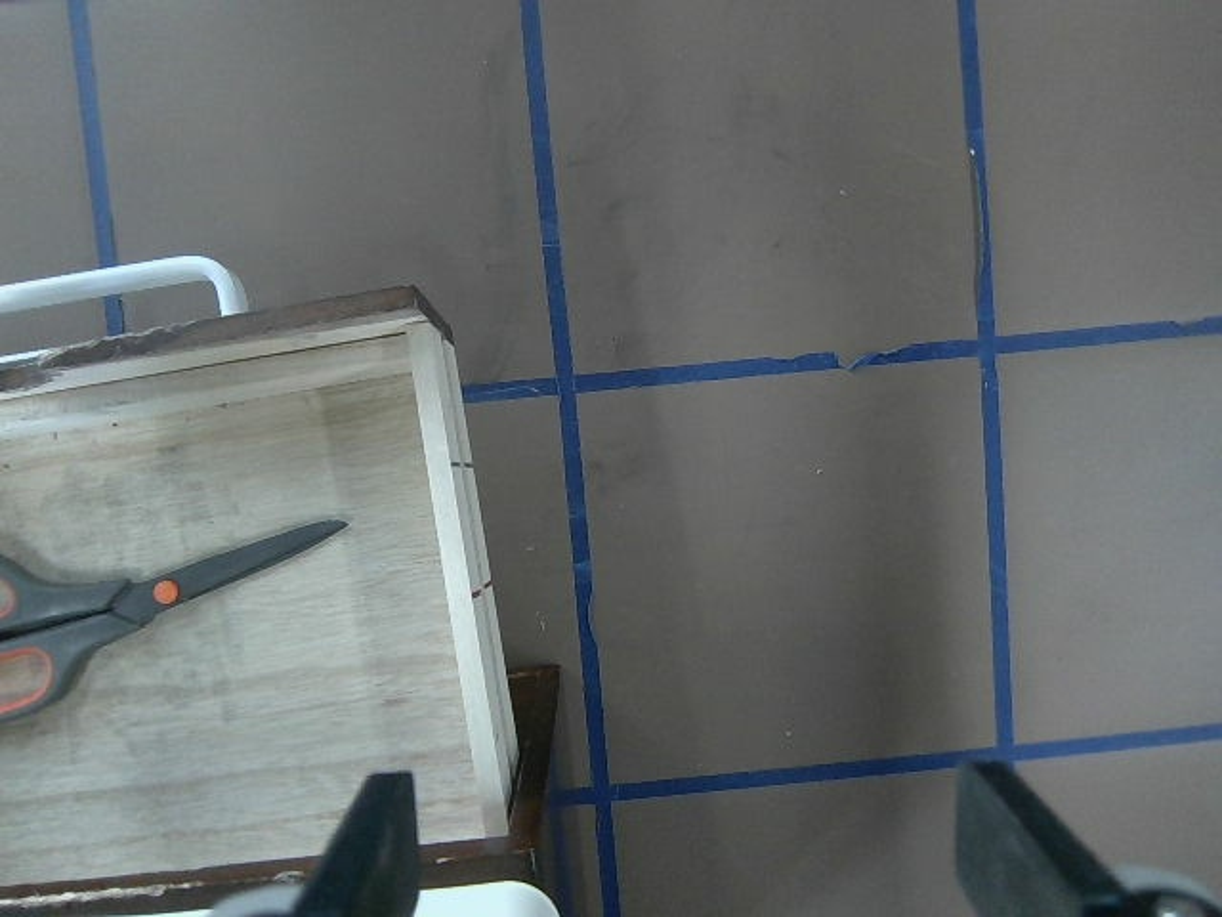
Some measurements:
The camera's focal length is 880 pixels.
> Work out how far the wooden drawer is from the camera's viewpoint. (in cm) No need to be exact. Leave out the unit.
38
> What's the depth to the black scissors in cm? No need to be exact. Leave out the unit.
37
